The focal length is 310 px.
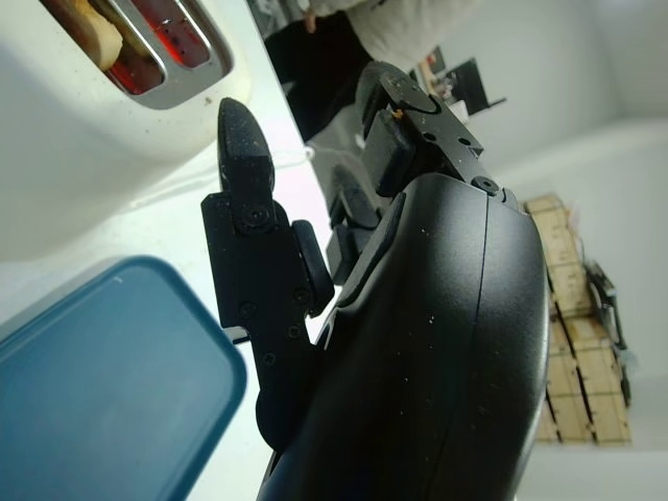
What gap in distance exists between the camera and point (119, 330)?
215mm

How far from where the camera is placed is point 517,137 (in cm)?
317.6

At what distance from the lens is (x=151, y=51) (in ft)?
0.433

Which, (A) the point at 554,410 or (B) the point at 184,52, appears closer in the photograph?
(B) the point at 184,52

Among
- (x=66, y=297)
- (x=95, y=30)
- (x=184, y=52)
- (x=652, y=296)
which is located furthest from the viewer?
(x=652, y=296)

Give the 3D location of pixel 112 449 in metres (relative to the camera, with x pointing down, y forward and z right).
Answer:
(0.129, 0.195, -0.133)

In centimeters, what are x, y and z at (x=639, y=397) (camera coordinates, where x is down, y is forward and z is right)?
(142.0, 281.2, 295.6)

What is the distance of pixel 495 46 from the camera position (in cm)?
304.7

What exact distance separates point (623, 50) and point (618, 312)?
2408 millimetres

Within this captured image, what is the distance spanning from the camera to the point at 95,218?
0.551 feet

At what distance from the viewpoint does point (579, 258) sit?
2797 millimetres

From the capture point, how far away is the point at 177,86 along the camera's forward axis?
136 mm

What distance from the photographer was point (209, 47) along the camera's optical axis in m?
0.163

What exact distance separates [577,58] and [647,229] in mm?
1690

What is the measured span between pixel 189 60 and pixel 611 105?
4090mm

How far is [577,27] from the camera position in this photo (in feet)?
9.324

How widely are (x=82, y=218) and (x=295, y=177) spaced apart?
360mm

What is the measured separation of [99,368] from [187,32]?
0.676ft

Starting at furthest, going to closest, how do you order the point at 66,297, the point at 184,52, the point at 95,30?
1. the point at 66,297
2. the point at 184,52
3. the point at 95,30

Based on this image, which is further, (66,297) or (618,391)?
(618,391)

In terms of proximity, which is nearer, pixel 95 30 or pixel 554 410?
pixel 95 30

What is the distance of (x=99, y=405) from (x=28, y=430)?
0.037 meters

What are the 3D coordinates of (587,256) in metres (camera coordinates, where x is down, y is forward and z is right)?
(0.103, 2.844, 2.424)
